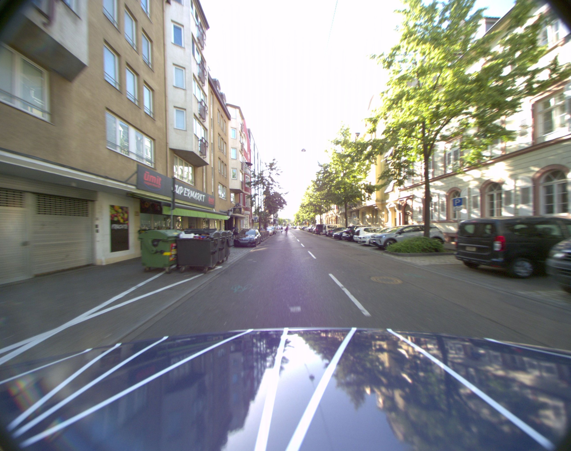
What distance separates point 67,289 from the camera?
17.5 ft

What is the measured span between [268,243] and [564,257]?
18162 mm

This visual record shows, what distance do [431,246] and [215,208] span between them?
726 inches

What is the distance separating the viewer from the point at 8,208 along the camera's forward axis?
5.59m

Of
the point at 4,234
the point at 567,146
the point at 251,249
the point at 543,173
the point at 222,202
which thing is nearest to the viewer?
the point at 4,234

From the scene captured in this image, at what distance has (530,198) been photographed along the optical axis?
10.1 meters

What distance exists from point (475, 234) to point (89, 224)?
14020 millimetres

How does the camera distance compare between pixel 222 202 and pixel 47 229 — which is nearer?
pixel 47 229

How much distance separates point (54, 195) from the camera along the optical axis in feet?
21.7

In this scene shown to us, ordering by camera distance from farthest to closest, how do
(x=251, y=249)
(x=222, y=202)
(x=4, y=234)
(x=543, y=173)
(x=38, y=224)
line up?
(x=222, y=202) → (x=251, y=249) → (x=543, y=173) → (x=38, y=224) → (x=4, y=234)

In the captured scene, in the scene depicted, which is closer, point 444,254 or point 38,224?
point 38,224

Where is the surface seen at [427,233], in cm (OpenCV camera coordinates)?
(762, 29, 1087)

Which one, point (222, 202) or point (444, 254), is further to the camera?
point (222, 202)

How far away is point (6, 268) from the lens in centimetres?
555

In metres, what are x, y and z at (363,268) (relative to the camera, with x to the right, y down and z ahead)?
(3.09, 1.63, 8.04)

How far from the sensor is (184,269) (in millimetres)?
6812

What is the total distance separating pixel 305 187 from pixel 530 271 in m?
39.4

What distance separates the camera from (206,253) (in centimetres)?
677

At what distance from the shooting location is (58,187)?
21.2ft

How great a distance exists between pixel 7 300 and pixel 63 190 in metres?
3.90

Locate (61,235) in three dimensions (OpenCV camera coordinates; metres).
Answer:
(-7.83, 0.25, 6.97)

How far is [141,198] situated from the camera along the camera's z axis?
9236mm

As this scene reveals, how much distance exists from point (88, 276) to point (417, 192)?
23000 mm
